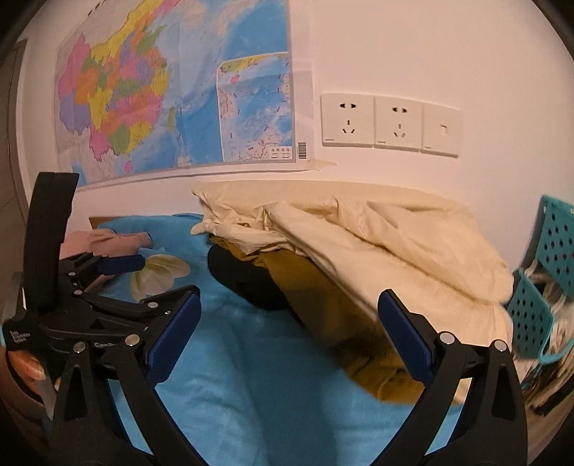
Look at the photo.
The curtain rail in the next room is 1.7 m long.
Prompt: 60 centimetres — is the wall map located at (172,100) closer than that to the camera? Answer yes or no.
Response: yes

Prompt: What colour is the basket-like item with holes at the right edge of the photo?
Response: Teal green

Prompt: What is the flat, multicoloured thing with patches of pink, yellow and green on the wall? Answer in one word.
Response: Map

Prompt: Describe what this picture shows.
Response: A black gripper is held over a surface spread with rumpled fabric, in front of a pale wall with a printed sheet and a row of sockets or switches.

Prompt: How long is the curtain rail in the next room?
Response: The curtain rail in the next room is 1.7 m long.

